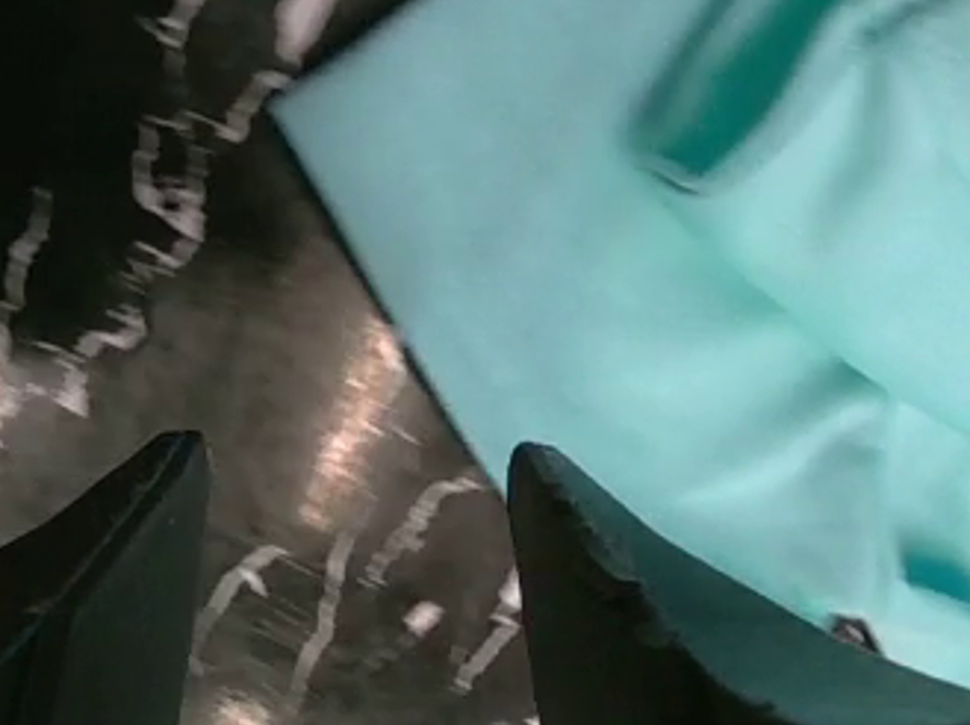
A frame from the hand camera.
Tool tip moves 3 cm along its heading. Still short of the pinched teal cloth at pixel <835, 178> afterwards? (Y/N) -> Y
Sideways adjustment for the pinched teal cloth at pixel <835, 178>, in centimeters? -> right 7.4 cm
